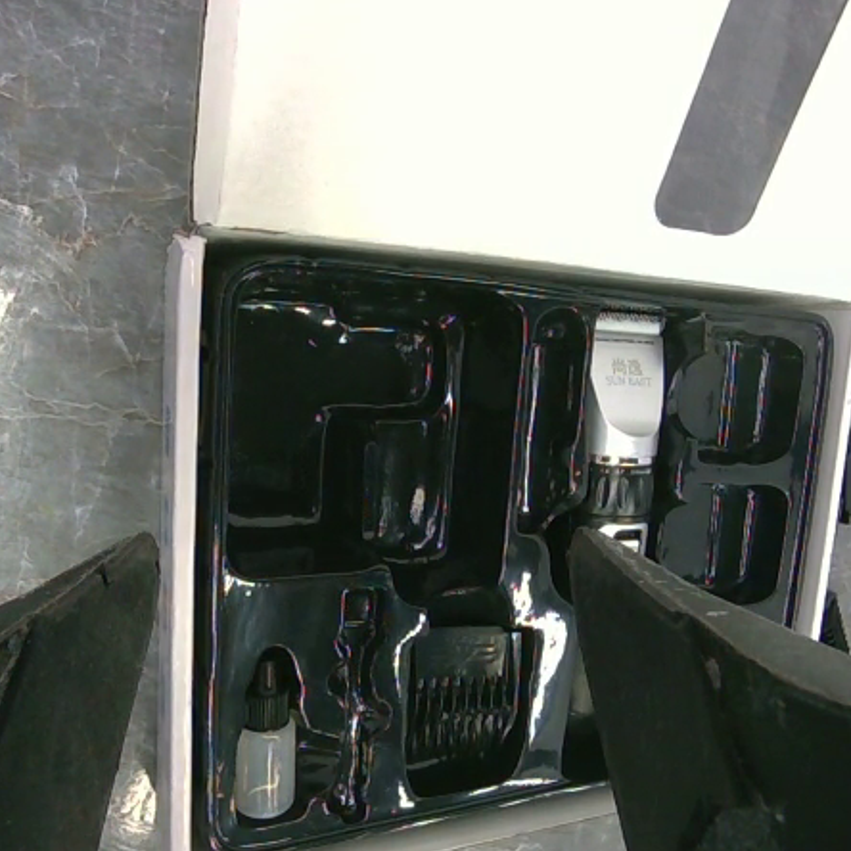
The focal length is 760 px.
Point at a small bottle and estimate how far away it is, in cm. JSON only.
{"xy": [265, 788], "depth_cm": 24.7}
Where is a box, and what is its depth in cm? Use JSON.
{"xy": [524, 137], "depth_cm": 21.8}
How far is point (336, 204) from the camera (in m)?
0.207
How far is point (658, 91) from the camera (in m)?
0.226
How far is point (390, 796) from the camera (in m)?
0.265
